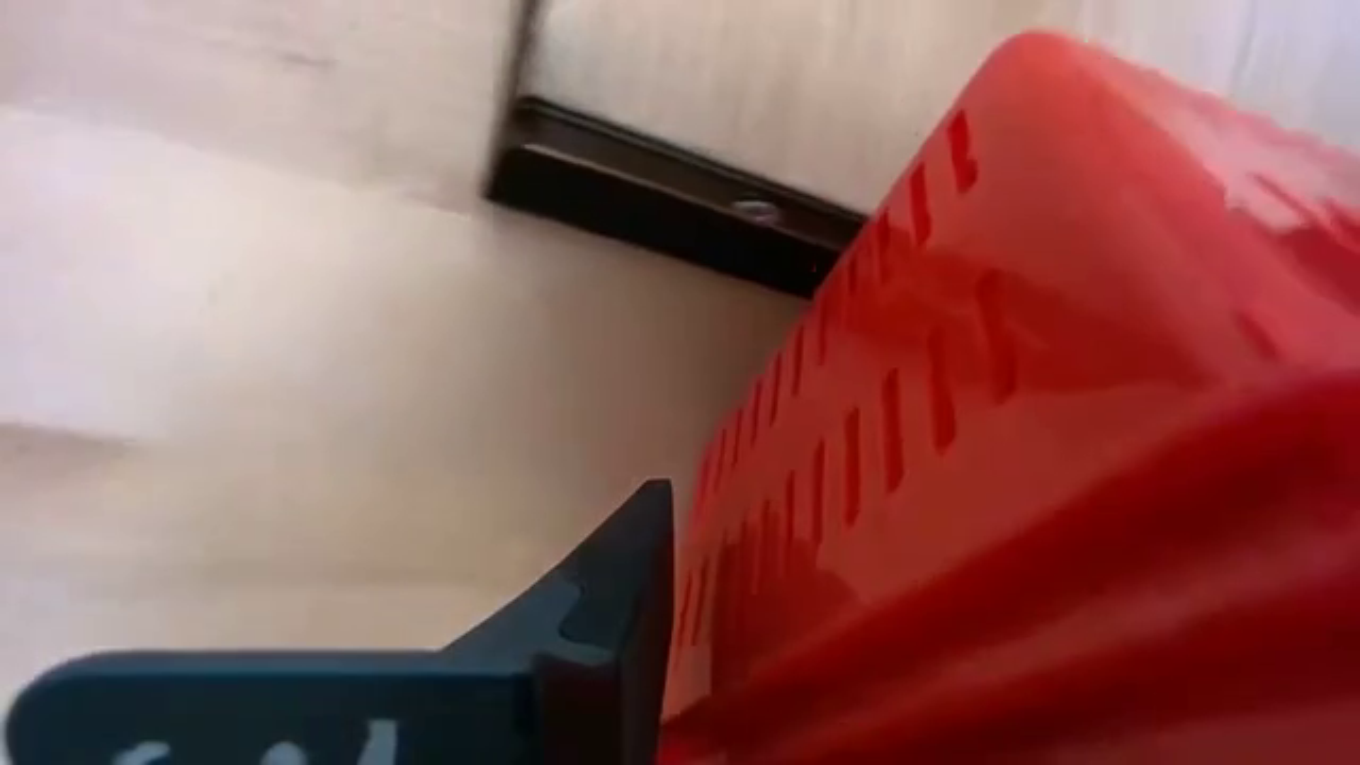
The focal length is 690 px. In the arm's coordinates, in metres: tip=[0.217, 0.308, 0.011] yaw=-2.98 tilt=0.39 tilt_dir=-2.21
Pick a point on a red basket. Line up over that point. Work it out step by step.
Red basket: at (1023, 549)
Going straight down, the gripper lands at: (741, 503)
Error right in the image ≈ 0.001 m
Error up in the image ≈ 0.011 m, after correcting for the viewing angle (in raw pixels, the point is below the landing spot)
Image right, in the arm's axes = (cos(yaw), sin(yaw)) = (cos(-2.98), sin(-2.98)) = (-0.987, -0.161)
Image up, in the arm's axes = (-sin(yaw), cos(yaw)) = (0.161, -0.987)
Move = error right * image right + error up * image up = 0.001 * (-0.987, -0.161) + 0.011 * (0.161, -0.987) = (0.001, -0.011) m
New position = tip + move = (0.217, 0.308) + (0.001, -0.011) = (0.218, 0.297) m
Length of the move = sqrt(0.001^2 + (-0.011)^2) = 0.011 m
Lined up already (within 0.02 m)? 0.011 < 0.02, so yes
